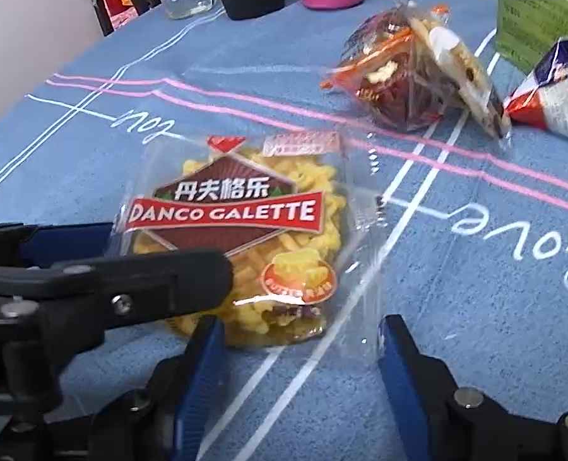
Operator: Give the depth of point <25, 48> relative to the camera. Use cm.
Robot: 54.7 centimeters.
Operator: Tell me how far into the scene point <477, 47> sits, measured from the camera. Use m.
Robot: 0.243 meters.
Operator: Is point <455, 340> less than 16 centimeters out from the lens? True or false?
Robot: True.
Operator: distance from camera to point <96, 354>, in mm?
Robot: 150 millimeters.
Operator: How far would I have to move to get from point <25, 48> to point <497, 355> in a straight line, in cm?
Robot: 80.2 centimeters.
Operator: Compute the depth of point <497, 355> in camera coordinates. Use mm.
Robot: 115 millimeters.
